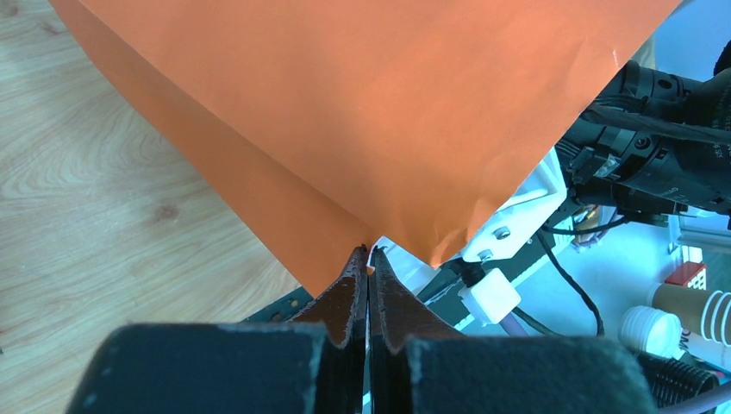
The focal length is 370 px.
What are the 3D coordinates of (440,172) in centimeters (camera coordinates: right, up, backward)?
(2.2, 1.2, -11.8)

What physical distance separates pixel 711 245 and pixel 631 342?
260mm

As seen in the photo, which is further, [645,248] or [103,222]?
[645,248]

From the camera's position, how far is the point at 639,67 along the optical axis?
17.6cm

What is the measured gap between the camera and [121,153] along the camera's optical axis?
0.904ft

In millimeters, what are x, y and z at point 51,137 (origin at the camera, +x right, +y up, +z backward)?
(-222, 51, -255)

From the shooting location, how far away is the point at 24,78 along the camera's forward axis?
24.4cm

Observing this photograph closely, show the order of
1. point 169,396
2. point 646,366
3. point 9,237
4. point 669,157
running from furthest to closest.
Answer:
point 646,366 → point 9,237 → point 669,157 → point 169,396

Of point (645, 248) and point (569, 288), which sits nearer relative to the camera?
point (569, 288)

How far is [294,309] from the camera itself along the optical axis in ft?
1.226

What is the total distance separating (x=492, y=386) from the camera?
0.031 meters

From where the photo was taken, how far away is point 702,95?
0.153 m

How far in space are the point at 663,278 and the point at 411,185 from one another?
847mm

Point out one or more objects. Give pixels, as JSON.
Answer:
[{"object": "bag", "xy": [388, 112]}]

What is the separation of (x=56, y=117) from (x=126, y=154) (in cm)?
4.6

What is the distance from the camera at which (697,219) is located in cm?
71.6

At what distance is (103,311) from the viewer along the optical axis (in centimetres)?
28.3

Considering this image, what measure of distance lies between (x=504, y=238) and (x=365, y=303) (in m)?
0.074
